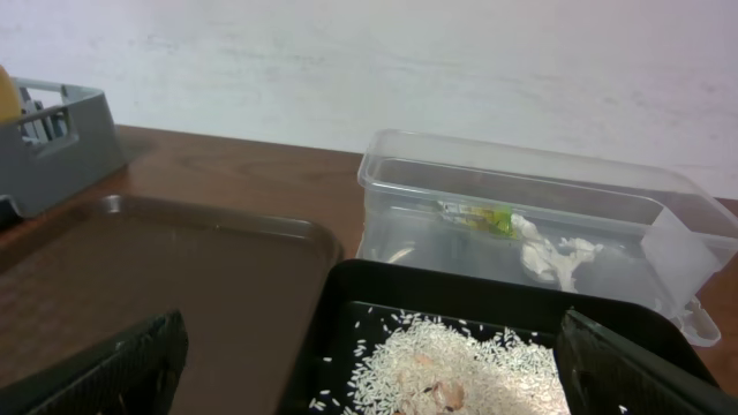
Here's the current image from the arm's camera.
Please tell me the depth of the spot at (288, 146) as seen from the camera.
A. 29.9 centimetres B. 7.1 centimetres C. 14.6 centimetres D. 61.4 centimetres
D
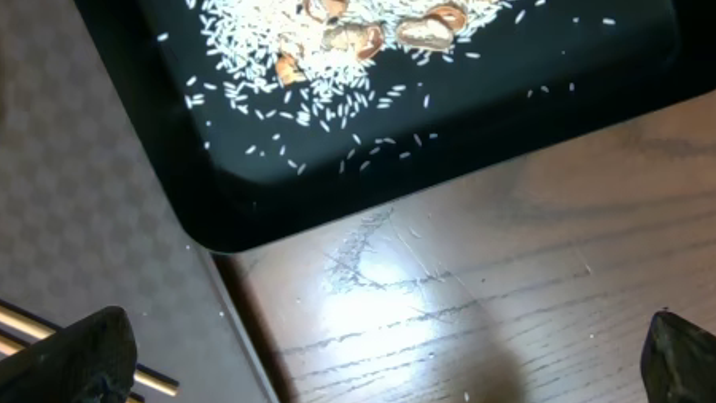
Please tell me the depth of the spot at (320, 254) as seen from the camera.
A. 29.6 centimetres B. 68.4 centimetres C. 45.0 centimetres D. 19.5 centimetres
A
